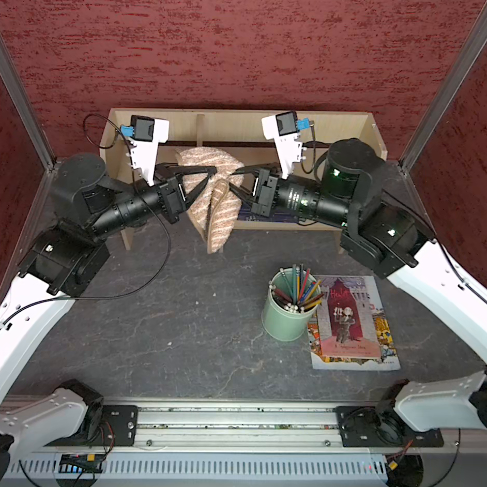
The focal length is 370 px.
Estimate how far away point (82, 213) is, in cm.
44.8
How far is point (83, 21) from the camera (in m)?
0.91
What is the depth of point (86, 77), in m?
1.03
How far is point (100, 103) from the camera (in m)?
1.10
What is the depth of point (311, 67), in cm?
100.4
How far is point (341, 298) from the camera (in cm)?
92.6
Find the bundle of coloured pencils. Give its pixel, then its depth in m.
(298, 295), 0.825 m
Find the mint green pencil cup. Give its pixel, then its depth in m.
(292, 295), 0.829 m
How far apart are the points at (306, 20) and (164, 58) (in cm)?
37.0
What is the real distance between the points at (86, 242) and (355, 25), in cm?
82.0
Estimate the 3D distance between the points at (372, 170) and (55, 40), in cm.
86.0
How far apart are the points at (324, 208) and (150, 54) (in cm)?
68.2
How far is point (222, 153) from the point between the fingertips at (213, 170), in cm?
3.0
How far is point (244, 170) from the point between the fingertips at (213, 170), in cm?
5.0
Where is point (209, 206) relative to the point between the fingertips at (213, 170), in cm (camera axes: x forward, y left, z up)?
-1.2, 0.6, -5.4
